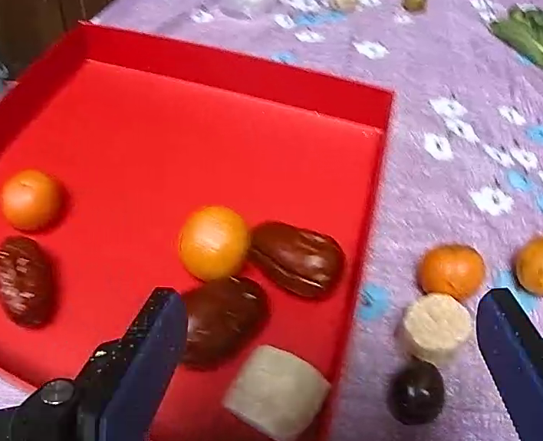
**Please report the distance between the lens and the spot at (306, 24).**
39.4 cm

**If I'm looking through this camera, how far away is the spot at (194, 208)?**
25.7 cm

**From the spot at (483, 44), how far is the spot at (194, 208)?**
30.9 cm

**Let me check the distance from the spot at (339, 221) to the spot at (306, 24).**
22.2 cm

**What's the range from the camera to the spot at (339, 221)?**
25.7 cm

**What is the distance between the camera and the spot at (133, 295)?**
22.2 cm

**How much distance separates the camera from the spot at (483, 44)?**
38.2 cm

